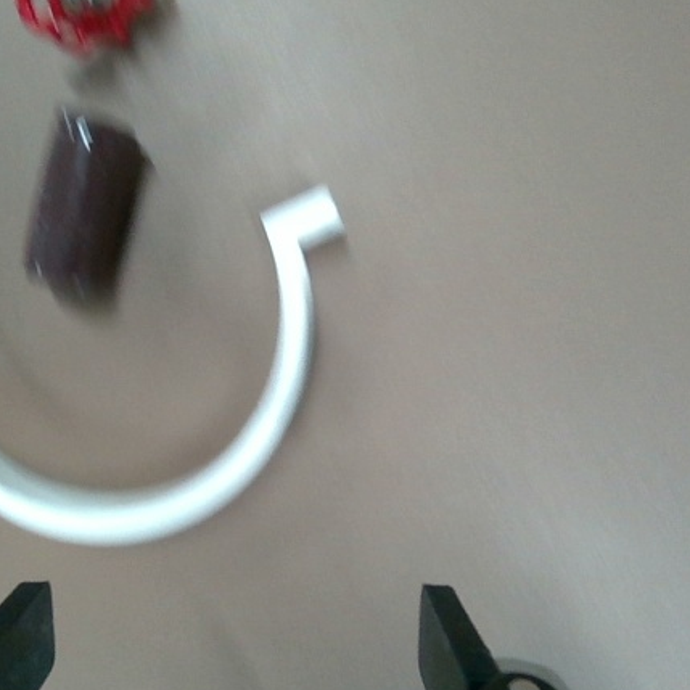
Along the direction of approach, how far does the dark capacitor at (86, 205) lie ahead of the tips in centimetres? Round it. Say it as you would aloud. seven centimetres
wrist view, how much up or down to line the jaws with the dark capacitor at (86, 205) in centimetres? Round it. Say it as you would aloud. up twelve centimetres
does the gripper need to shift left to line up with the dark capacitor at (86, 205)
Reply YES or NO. YES
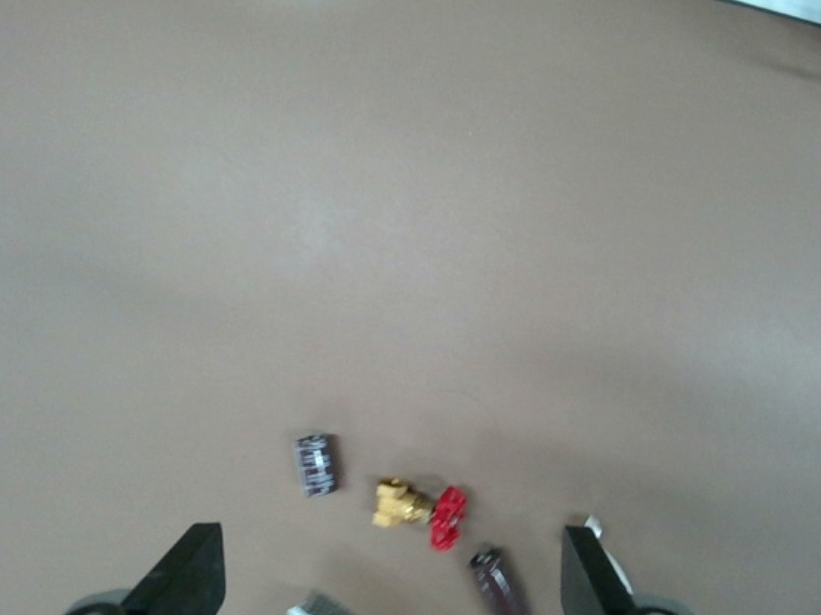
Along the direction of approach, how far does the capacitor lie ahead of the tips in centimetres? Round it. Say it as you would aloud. thirty-one centimetres
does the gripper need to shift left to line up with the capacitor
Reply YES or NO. YES
